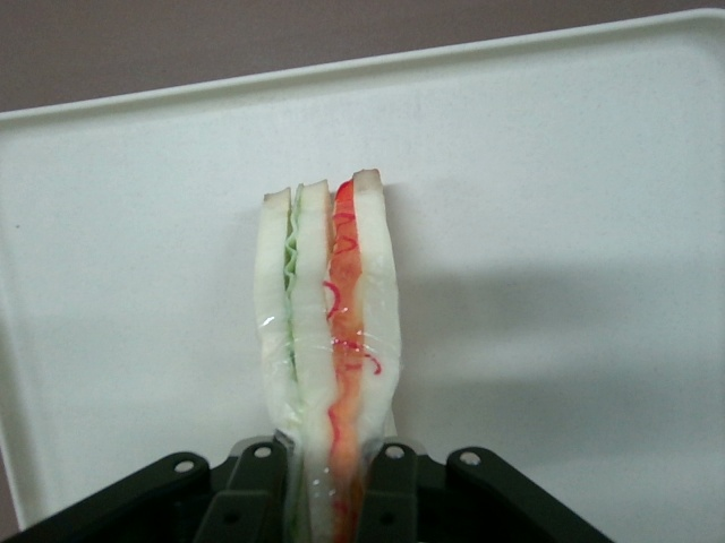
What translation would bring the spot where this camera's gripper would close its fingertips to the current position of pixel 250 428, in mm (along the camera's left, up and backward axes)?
(48, -27, -66)

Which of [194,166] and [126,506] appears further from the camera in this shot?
[194,166]

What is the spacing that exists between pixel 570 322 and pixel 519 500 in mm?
133

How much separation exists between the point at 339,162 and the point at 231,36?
0.08 m

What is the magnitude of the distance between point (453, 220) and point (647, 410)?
0.437 ft

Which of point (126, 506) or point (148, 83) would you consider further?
point (148, 83)

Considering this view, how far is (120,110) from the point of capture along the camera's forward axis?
0.692ft

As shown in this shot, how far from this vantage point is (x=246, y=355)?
0.733 ft

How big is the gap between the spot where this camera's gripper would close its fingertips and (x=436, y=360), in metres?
0.07

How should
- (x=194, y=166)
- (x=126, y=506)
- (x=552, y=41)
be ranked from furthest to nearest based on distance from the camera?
(x=194, y=166) > (x=552, y=41) > (x=126, y=506)

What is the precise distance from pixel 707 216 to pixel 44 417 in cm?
34.8

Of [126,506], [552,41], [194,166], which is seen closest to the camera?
[126,506]

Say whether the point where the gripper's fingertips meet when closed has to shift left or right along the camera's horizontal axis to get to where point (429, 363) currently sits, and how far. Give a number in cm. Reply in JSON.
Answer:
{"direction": "right", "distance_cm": 4.4}

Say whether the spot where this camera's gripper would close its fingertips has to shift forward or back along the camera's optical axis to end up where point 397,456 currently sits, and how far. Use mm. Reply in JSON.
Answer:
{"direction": "back", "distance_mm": 49}

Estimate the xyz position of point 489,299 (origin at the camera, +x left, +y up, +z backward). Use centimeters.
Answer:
(-6.0, -1.0, -21.0)

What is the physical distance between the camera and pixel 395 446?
12.0cm

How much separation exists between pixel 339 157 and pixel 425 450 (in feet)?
0.49

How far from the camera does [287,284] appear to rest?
0.15 m

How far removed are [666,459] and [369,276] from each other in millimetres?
187

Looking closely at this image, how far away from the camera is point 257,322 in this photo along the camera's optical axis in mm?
144

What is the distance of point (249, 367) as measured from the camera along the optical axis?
0.736ft

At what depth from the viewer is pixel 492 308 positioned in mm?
211

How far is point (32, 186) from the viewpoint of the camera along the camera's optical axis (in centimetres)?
21.9

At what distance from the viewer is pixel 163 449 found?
0.23m

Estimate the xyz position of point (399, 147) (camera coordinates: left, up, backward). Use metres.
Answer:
(-0.016, 0.060, -0.204)

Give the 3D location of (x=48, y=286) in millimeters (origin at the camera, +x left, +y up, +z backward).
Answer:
(165, -5, -226)
